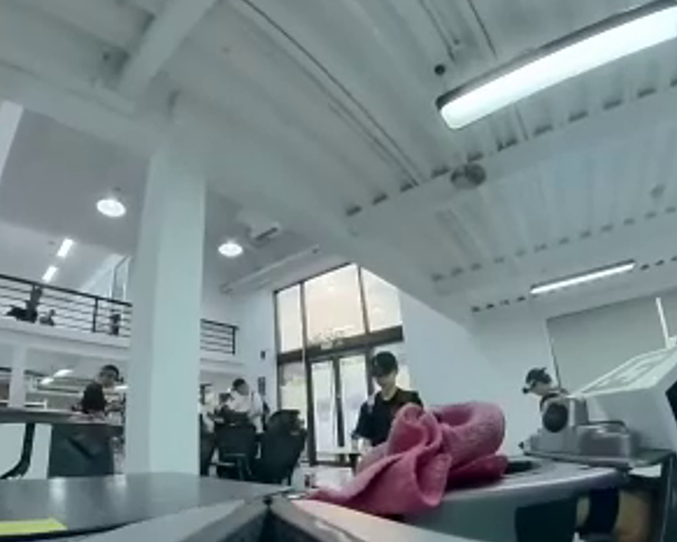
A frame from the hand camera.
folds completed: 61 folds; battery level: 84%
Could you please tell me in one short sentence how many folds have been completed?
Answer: 61 folds have been completed.
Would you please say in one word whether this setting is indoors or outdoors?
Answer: Indoors
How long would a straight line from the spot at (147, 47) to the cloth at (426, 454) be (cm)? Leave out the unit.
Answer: 169
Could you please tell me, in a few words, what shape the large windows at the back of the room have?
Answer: Tall and rectangular
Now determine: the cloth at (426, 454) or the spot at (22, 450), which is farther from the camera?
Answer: spot at (22, 450)
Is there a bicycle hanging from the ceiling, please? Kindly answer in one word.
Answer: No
